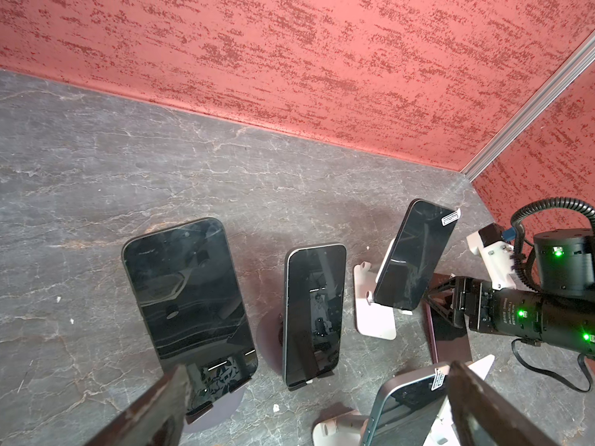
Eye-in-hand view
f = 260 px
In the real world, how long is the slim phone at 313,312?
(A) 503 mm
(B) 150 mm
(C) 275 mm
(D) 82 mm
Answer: (B) 150 mm
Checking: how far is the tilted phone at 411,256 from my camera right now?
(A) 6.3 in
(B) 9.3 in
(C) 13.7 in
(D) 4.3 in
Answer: (C) 13.7 in
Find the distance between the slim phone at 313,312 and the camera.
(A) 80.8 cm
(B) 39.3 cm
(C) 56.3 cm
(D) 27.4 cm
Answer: (D) 27.4 cm
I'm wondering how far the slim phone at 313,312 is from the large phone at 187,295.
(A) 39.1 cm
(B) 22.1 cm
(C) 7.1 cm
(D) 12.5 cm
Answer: (D) 12.5 cm
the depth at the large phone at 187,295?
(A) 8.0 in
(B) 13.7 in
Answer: (A) 8.0 in
